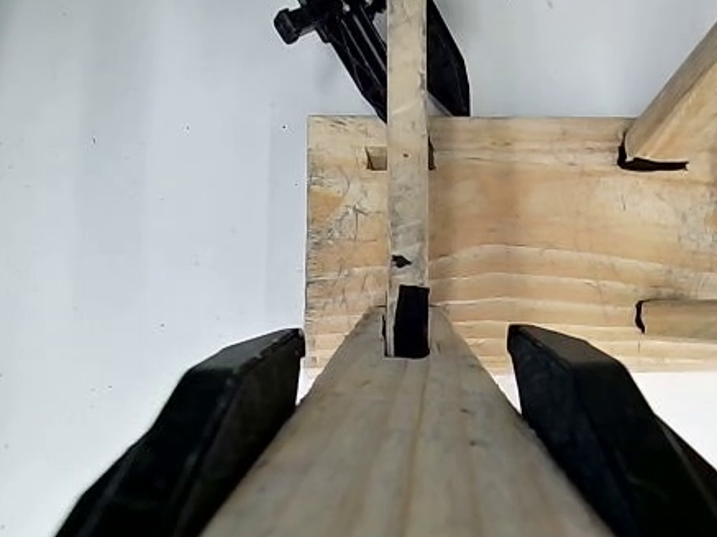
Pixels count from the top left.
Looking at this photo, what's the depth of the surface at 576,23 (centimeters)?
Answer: 30
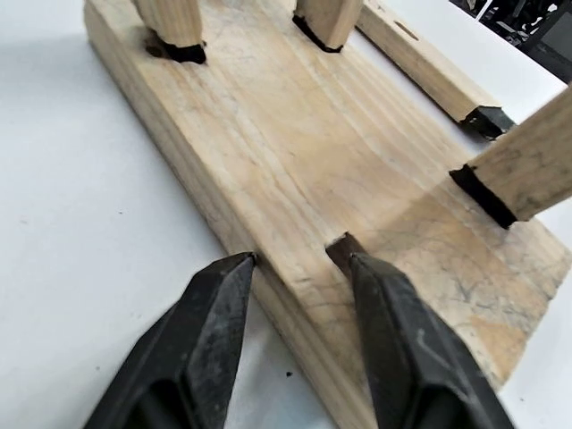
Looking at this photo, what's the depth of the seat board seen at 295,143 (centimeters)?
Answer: 13
